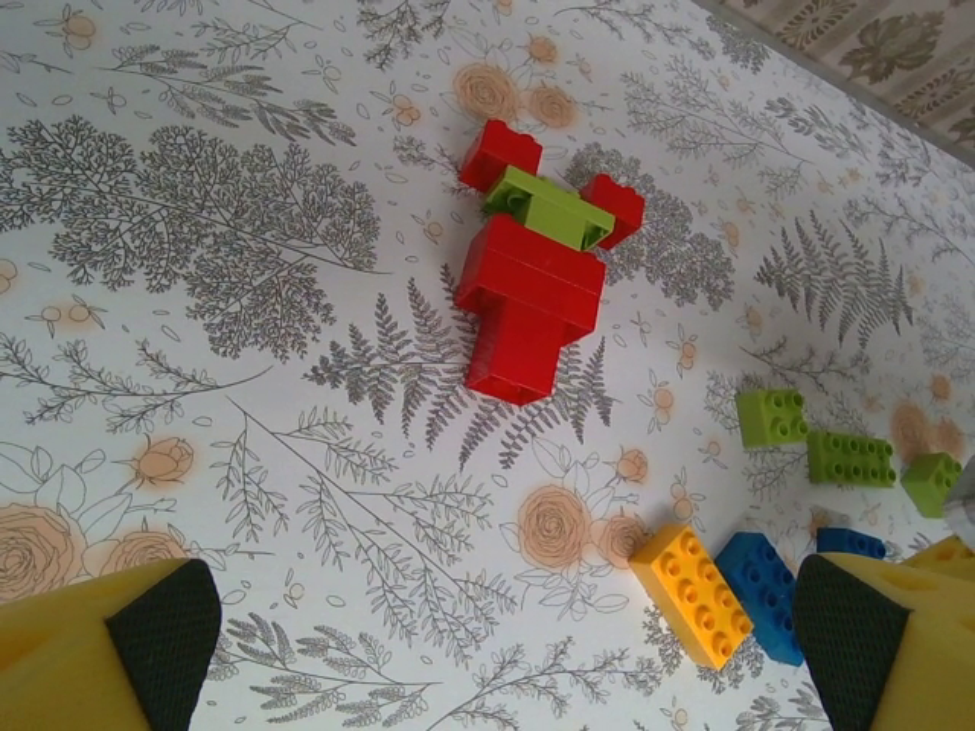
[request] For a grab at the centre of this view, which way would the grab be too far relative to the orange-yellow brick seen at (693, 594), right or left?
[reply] Left.
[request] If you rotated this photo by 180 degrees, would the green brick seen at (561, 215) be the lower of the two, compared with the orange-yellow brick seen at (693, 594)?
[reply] Yes.
